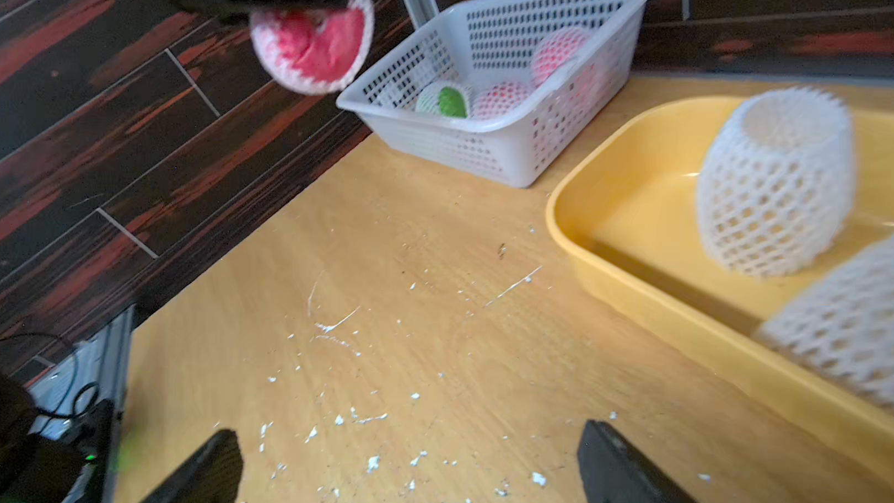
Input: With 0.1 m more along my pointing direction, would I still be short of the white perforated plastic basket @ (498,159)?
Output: Yes
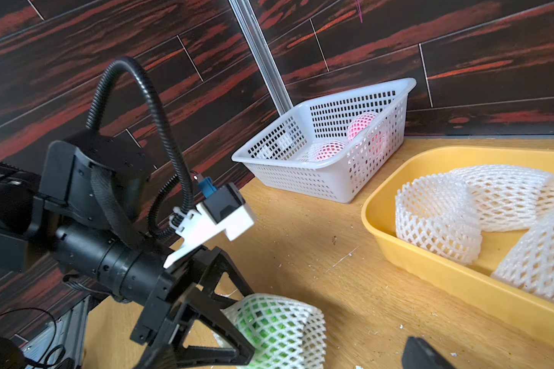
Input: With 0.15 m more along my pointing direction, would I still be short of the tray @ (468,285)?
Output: No
